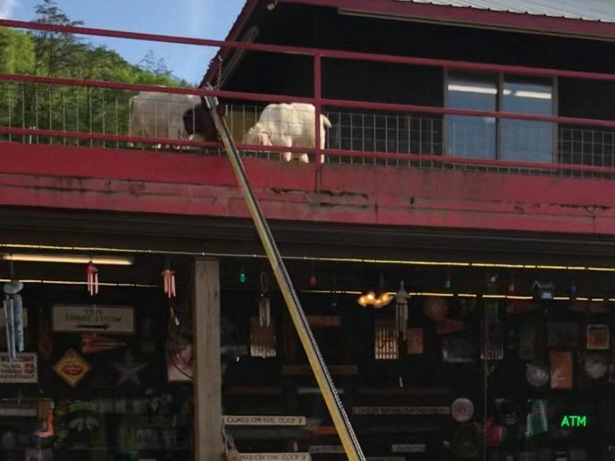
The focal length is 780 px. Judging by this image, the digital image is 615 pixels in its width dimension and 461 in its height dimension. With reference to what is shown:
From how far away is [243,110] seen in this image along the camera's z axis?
1006 centimetres

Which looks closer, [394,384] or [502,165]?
[502,165]

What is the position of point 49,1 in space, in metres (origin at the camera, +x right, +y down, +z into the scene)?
(-9.08, -8.06, 27.47)

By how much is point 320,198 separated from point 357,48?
4.09 m

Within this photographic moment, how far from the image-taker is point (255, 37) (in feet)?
39.5

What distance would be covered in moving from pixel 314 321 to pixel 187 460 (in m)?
2.47

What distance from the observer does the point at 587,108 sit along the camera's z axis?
1161cm

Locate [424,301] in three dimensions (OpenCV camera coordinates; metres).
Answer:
(1.65, 1.01, 11.00)

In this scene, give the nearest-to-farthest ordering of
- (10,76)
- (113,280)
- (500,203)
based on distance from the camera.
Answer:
(10,76), (500,203), (113,280)

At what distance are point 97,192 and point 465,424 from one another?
6.72 m

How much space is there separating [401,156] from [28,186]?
11.4 feet

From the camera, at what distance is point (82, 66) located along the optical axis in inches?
1034

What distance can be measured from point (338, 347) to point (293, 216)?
400cm

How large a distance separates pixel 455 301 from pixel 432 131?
2440mm

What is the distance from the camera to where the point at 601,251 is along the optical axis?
8.21 m

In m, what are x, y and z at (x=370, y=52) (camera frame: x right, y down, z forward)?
(0.87, -2.47, 10.81)

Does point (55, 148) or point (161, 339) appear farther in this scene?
point (161, 339)

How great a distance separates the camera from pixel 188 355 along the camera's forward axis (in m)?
10.0

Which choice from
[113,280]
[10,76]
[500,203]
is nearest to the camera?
[10,76]

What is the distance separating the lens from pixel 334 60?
1066 centimetres

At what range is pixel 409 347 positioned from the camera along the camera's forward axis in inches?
433

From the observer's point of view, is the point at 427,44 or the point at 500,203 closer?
the point at 500,203

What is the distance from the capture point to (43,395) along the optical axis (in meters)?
9.79
